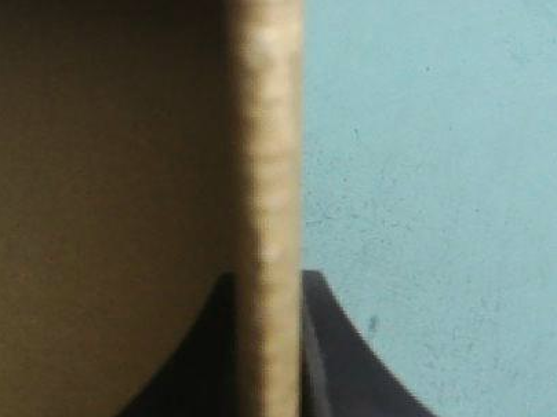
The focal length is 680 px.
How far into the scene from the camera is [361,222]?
503mm

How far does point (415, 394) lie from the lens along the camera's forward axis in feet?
1.53

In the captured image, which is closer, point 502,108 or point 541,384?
point 541,384

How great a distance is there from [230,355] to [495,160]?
48.2 centimetres

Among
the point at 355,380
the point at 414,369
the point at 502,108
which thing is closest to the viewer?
the point at 355,380

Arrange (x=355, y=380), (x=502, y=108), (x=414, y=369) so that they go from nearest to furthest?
1. (x=355, y=380)
2. (x=414, y=369)
3. (x=502, y=108)

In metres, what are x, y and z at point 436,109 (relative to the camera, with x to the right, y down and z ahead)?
(0.126, -0.080, 0.545)

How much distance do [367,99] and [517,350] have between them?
0.694 ft

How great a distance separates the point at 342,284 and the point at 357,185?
0.08 metres

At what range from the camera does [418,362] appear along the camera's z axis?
1.558 feet

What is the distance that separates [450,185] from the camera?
1.717ft

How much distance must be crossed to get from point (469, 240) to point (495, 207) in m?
0.04

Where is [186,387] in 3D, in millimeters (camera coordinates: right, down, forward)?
(-11, 21, 84)

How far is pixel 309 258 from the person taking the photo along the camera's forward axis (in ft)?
1.60

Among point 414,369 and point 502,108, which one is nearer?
point 414,369

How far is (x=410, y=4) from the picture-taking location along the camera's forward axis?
1.898ft

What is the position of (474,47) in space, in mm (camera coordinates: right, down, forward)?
(166, -137, 573)

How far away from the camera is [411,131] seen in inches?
21.04

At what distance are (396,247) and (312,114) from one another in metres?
0.12

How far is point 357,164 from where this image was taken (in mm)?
518

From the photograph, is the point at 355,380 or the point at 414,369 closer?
the point at 355,380

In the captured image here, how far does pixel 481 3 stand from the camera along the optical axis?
0.59 meters

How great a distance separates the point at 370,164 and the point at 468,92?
11.0 centimetres
